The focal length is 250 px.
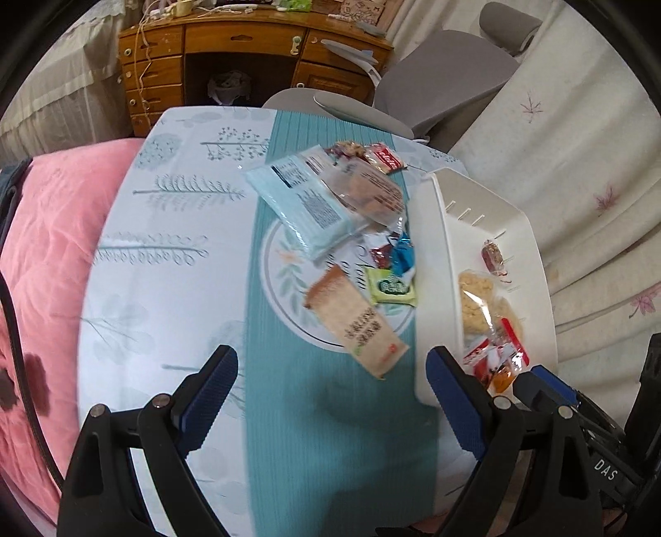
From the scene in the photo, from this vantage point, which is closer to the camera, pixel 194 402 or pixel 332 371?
pixel 194 402

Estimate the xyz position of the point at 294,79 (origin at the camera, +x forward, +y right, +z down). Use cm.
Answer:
(80.4, -13.8, -83.3)

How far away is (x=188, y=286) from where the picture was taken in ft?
0.776

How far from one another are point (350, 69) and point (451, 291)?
0.997 meters

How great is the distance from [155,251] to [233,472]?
0.248 meters

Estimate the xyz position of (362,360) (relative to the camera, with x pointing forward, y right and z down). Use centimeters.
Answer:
(25.6, 3.7, 8.5)

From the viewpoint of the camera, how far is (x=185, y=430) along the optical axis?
60 millimetres

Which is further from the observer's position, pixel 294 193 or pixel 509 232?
pixel 509 232

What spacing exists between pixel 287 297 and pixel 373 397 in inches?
5.66

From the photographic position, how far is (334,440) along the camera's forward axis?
0.731ft

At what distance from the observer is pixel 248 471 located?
0.611 feet

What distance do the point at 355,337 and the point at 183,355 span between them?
0.579ft

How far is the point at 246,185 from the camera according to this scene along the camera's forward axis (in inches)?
11.78

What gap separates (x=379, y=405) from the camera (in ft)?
0.817

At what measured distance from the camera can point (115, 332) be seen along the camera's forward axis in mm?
192

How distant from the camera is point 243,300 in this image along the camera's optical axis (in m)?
0.250

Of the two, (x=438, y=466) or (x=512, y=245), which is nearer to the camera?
(x=438, y=466)

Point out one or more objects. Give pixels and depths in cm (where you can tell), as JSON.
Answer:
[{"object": "small green packet", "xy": [393, 287], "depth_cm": 28.6}, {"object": "white tray", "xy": [488, 215], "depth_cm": 36.4}, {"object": "wooden desk", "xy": [231, 54]}, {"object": "light blue packet", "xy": [302, 203], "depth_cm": 28.4}, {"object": "rice crisp bar", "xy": [474, 306], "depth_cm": 28.9}, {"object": "grey chair", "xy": [438, 79], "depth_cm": 47.2}]
